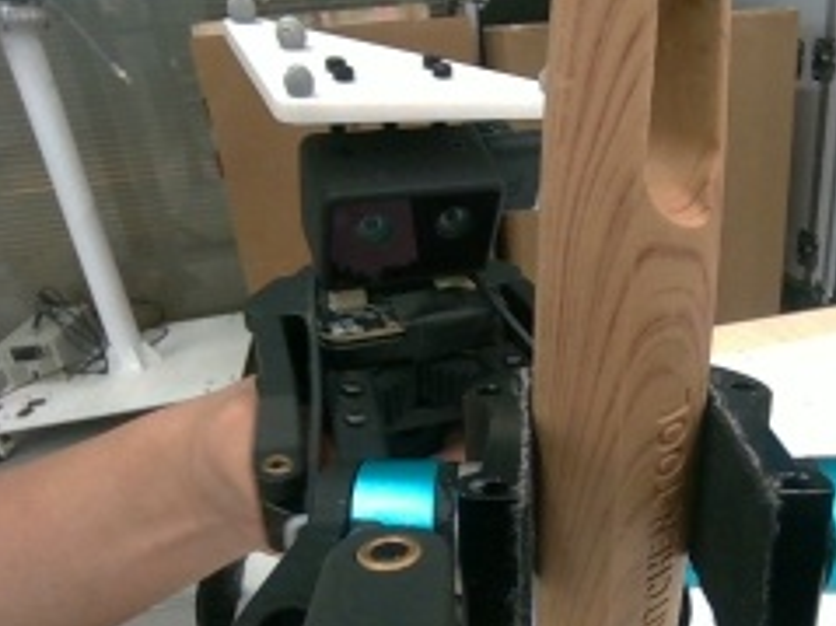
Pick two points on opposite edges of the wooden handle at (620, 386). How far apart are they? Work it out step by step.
True size ≈ 2.0 cm
Edges: (535, 382), (703, 390)
Size in pixels = √((703 - 535)² + (390 - 382)²) = 168 px
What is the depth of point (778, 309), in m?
2.067
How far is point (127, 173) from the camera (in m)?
2.217
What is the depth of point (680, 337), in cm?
8.8
